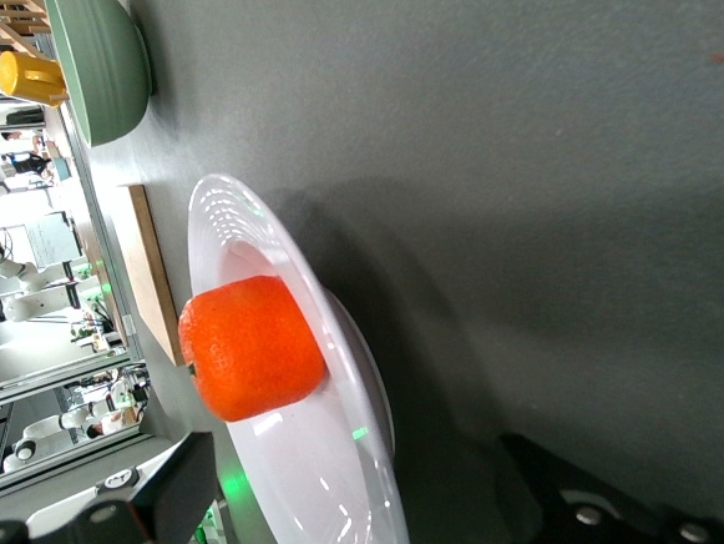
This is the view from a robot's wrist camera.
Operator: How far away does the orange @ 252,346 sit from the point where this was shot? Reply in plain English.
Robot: Estimated at 19.3cm.
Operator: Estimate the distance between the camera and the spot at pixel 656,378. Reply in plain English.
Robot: 9.8cm, roughly.
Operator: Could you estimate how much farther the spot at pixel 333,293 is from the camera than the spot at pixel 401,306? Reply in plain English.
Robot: Approximately 3.8cm.
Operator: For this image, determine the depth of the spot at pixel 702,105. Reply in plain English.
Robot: 8.0cm.
